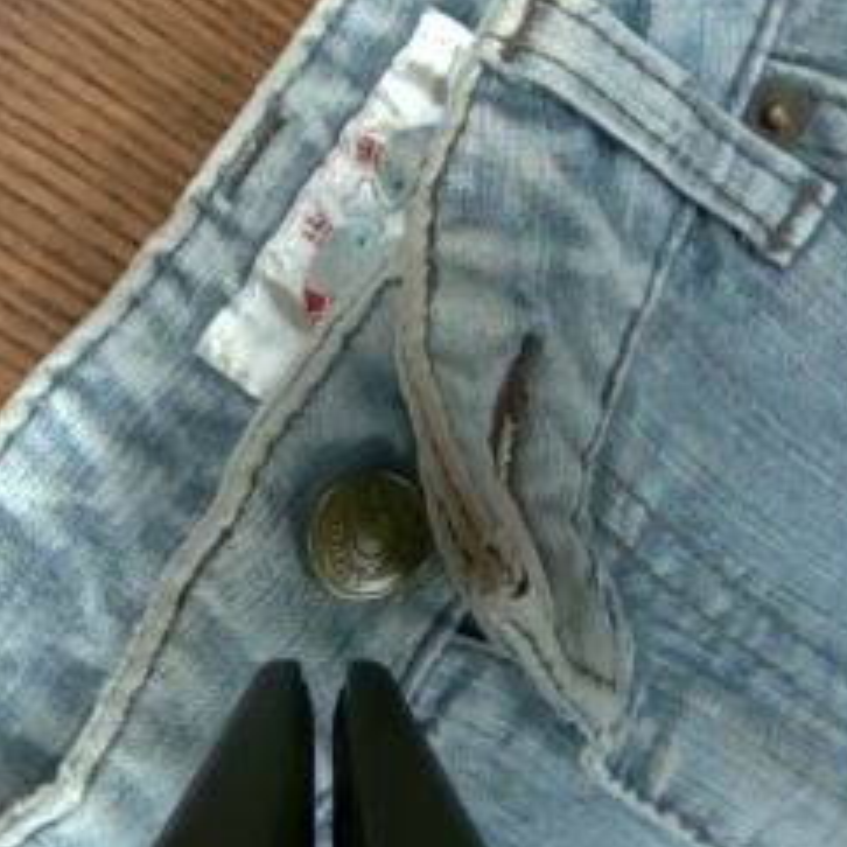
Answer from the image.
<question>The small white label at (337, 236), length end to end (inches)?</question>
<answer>Around 2.0 in.</answer>
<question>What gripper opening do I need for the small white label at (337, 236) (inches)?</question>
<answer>Around 0.5 in.</answer>
